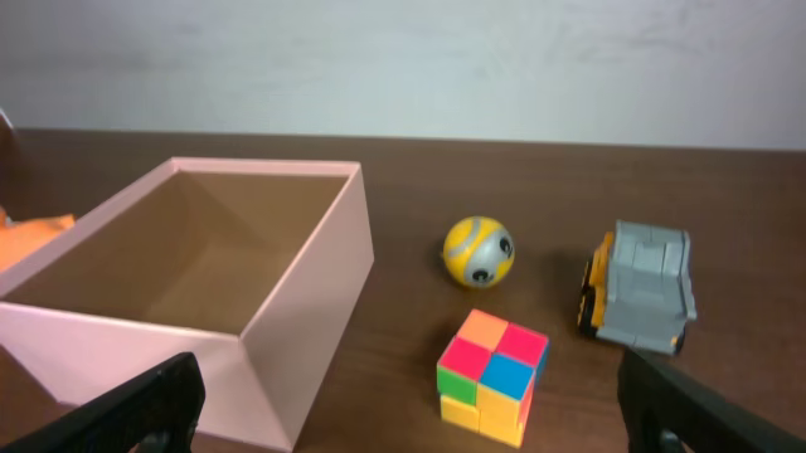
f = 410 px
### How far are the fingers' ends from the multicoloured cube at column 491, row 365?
~15.1 centimetres

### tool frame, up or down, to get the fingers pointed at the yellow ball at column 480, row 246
down

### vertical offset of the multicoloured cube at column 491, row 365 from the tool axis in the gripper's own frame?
down 9.6 centimetres

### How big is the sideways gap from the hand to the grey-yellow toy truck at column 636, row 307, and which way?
right 14.4 centimetres

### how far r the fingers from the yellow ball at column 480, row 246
~23.4 centimetres

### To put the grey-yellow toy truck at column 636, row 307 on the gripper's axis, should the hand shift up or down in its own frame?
down

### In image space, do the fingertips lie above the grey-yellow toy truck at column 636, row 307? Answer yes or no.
no

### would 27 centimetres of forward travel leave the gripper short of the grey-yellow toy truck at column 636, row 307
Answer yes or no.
no

